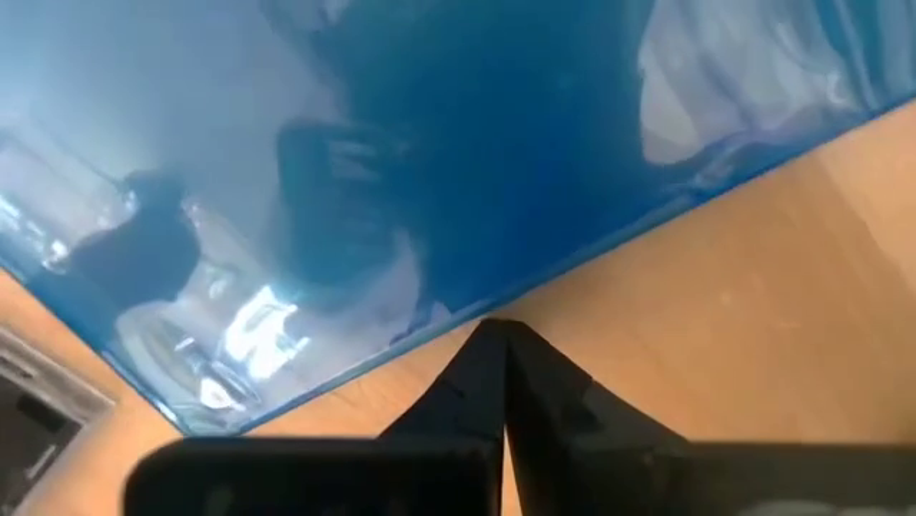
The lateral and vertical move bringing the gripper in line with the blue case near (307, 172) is 4.2 centimeters left and 3.8 centimeters up.
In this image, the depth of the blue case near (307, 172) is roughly 9.7 centimeters.
